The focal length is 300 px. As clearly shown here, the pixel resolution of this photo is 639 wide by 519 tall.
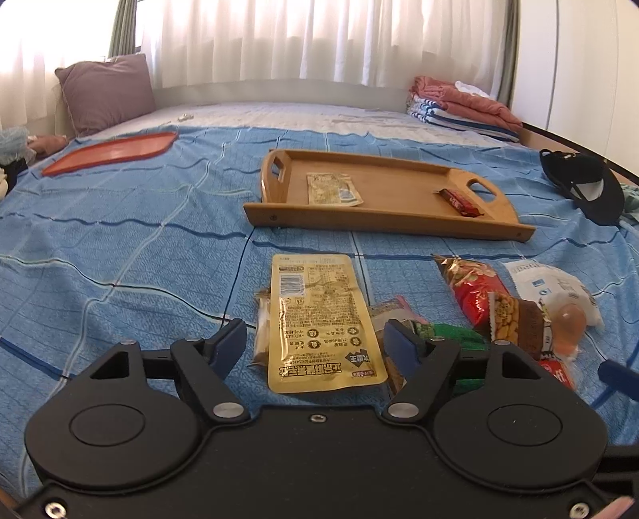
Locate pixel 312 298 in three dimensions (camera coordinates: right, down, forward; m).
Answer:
(-0.004, 0.031, 0.198)

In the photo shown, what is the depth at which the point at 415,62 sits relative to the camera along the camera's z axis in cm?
140.9

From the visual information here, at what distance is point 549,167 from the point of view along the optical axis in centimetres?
59.3

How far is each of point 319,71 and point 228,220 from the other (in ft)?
4.768

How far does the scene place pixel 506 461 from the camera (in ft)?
0.123

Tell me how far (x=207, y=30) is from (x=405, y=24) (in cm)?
110.8

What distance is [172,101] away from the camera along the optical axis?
1.433 m

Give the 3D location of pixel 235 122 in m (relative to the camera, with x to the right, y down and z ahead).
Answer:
(-0.280, -0.436, 0.913)

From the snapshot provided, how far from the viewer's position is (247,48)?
4.322 ft

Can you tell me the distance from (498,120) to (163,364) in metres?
1.609

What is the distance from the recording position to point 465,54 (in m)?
1.350

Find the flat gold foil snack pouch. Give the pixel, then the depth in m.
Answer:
(320, 321), 0.180 m

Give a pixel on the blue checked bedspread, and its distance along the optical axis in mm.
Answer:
(120, 247), 250 mm

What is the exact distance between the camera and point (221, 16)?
3.908 feet

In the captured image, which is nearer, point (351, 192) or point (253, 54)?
point (351, 192)

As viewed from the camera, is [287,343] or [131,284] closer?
[287,343]

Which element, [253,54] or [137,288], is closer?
[137,288]

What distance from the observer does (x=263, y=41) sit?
1305 millimetres

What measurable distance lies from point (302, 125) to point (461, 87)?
1068 millimetres
